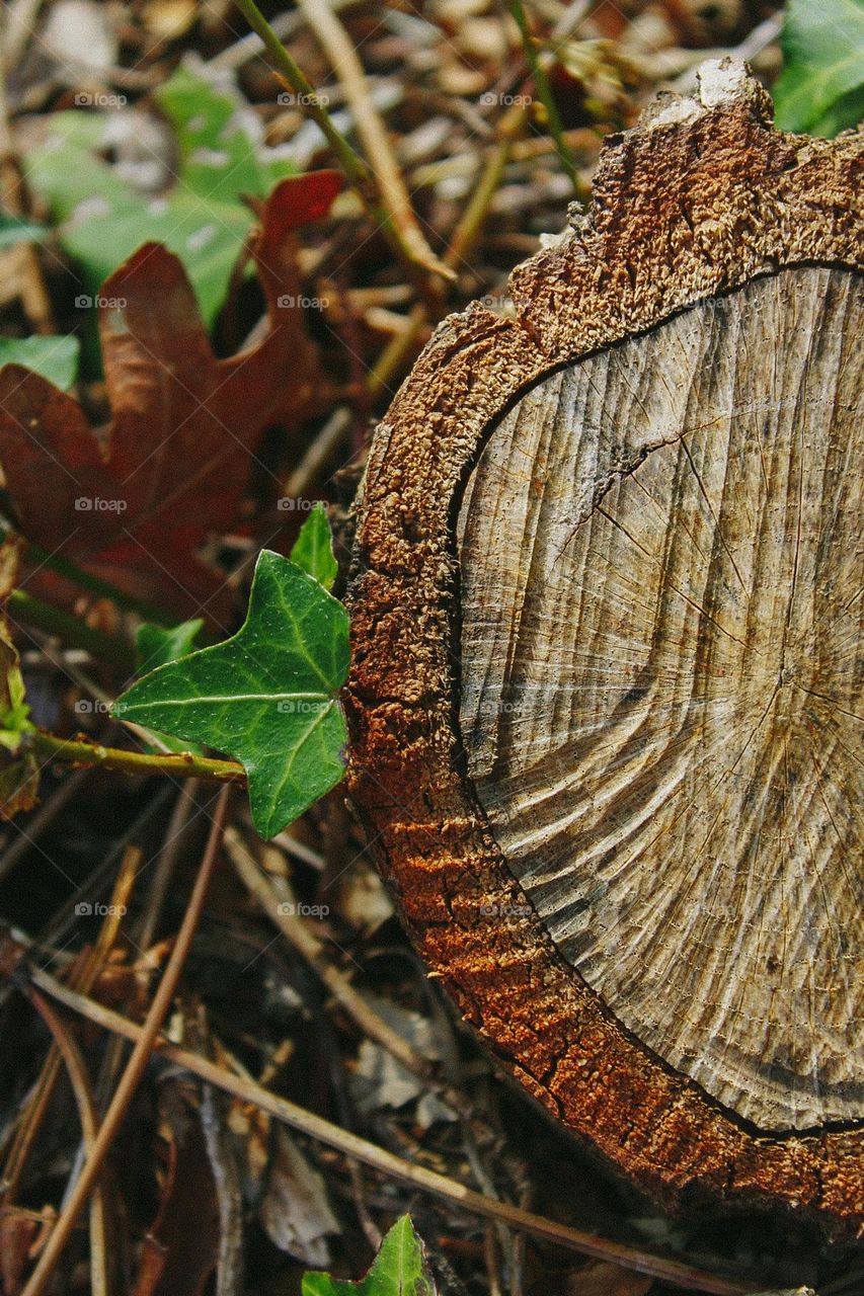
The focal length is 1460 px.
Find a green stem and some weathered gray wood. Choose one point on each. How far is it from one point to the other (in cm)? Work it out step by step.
Green stem: at (135, 758), depth: about 23.7 cm
Weathered gray wood: at (692, 683), depth: about 21.8 cm
Difference across the image: about 8.8 cm
Depth difference = 23.7 - 21.8 = 1.9 cm
Straight-line distance = sqrt(difference across the image^2 + depth difference^2) = sqrt(8.8^2 + 1.9^2) = 9.0 cm
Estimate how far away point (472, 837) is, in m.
0.22
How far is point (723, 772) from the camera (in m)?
0.22
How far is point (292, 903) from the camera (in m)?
0.29
